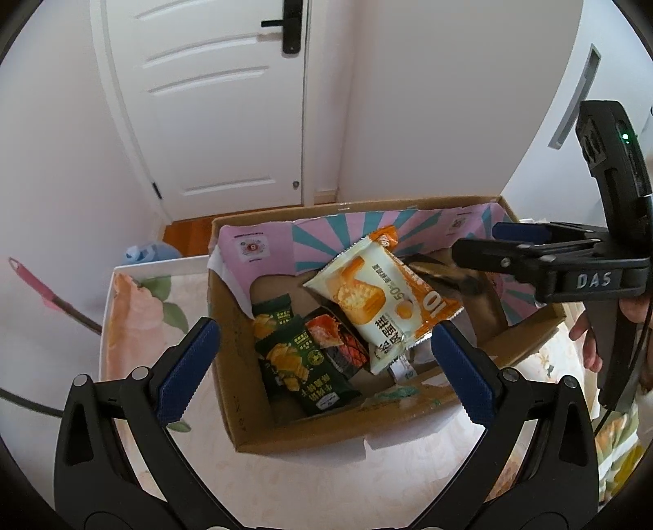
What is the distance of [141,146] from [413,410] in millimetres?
1221

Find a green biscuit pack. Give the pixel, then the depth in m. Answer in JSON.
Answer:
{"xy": [310, 371], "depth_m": 0.200}

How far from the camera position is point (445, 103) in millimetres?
386

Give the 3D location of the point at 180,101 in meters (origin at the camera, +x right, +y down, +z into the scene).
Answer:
(-0.559, -0.566, 0.718)

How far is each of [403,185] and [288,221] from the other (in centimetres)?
50.6

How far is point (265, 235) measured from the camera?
0.209 m

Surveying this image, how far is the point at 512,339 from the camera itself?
0.187 metres

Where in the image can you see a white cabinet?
(563, 122)

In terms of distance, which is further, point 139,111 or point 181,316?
point 139,111

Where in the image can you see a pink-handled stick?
[37,285]

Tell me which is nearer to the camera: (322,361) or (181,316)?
(322,361)

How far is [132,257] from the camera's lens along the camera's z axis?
0.559 m

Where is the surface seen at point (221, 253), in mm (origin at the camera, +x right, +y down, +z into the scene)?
(-81, 3, 182)

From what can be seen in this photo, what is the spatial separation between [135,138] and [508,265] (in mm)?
1219

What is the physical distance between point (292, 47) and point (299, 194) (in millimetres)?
768

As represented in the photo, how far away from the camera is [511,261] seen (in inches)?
3.91

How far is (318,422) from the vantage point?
152mm

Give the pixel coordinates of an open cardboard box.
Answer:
[286, 424]

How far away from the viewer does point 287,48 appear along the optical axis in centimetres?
65.6

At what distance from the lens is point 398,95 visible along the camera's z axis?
21.61 inches

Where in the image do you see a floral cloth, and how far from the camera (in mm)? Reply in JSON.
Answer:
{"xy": [135, 302], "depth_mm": 237}

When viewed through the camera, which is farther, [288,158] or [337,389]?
[288,158]
